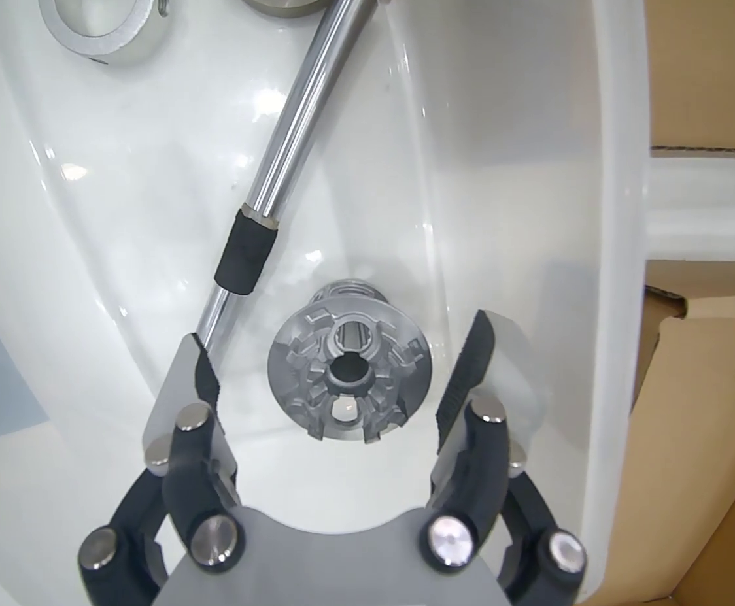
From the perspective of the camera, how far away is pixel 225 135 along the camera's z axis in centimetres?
13.6

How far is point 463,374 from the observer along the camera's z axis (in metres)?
0.097

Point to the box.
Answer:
[709,391]

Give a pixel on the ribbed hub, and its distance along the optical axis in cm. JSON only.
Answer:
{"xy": [348, 377], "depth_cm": 10.8}

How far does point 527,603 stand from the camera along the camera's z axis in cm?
5.9

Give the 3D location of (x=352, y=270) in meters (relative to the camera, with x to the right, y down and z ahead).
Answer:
(-0.009, -0.015, 0.161)

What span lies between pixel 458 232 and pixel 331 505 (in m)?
0.198

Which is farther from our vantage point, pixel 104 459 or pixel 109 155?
pixel 104 459

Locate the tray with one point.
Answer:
[611, 229]

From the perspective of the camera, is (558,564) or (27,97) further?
(27,97)

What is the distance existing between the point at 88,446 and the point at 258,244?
0.188 metres

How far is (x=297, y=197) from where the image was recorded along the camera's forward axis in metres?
0.147

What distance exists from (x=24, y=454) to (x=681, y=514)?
0.498m

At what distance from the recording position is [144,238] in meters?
0.149

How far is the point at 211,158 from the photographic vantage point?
0.139 meters

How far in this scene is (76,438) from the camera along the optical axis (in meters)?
0.185

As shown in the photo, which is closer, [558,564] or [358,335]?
[558,564]

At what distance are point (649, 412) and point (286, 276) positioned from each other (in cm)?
23.4

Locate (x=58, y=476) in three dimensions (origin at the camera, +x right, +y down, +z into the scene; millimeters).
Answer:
(-226, 128, 201)

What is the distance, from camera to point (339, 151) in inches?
5.57
